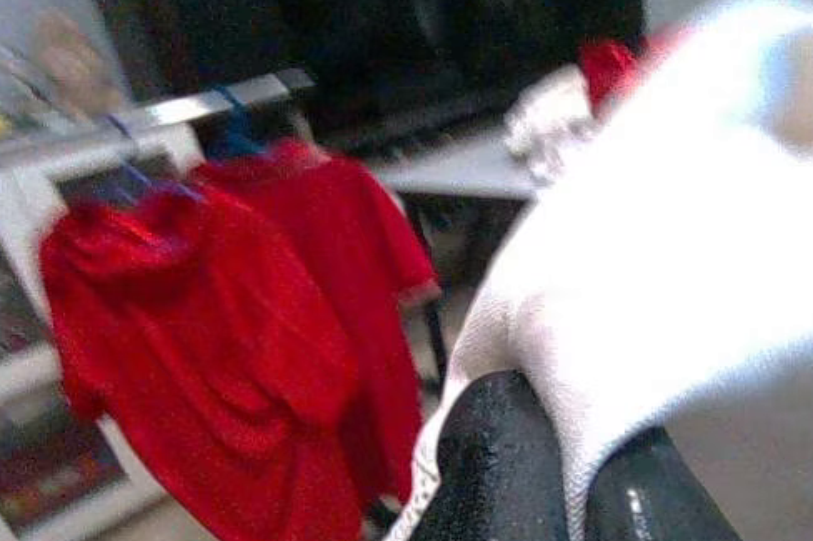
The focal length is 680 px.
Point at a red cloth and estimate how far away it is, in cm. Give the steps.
Position in the image: (197, 335)
Opposite edges: (75, 408), (350, 356)
Span in pixels = √((350 − 75)² + (408 − 356)²) = 280 px
Physical span ≈ 39.6 cm
Distance from the camera = focal length × physical span / span in pixels = 680 × 39.6 / 280 = 96.2 cm
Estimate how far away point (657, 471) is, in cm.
6.7
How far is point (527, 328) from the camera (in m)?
0.082
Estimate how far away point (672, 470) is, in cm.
6.7
